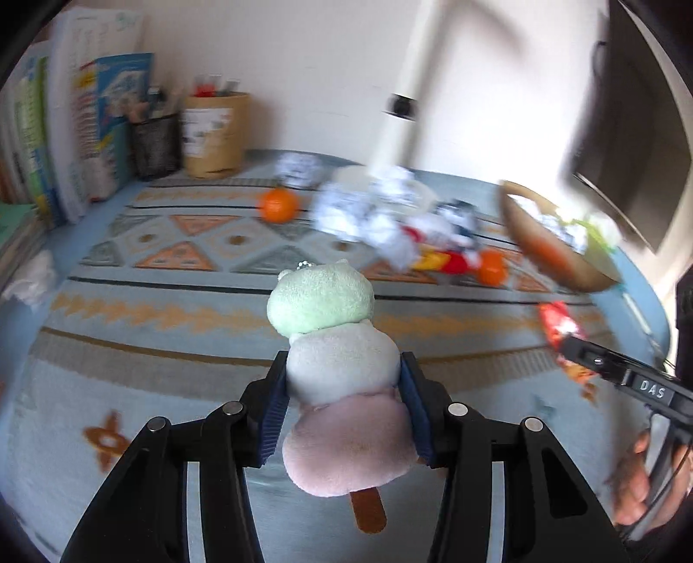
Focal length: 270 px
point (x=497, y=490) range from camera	106 mm
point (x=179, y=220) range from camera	238 mm
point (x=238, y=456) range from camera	63 mm
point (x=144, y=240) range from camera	207 mm
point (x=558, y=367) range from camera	191 mm
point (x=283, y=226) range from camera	260 mm
